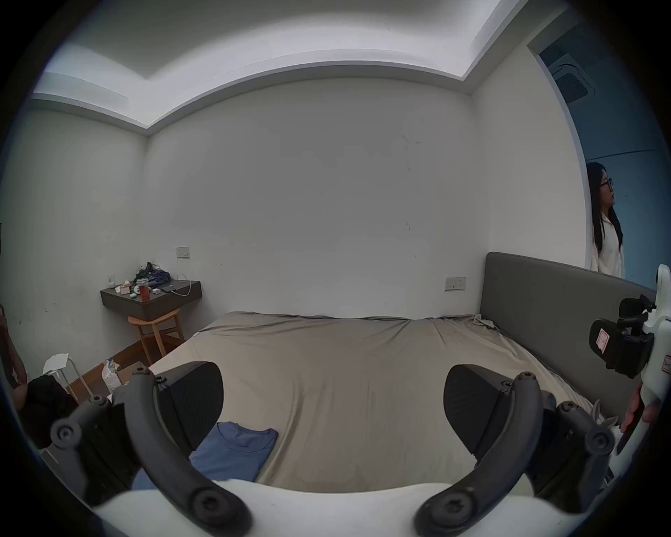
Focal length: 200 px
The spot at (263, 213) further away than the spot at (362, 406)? yes
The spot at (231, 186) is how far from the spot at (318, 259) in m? 0.86
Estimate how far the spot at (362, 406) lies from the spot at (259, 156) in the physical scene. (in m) 1.58
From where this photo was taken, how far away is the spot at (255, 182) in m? 1.25
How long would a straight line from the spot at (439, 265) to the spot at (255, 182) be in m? 1.41
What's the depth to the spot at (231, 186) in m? 1.26
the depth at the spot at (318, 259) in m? 1.32
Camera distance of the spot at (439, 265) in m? 1.27
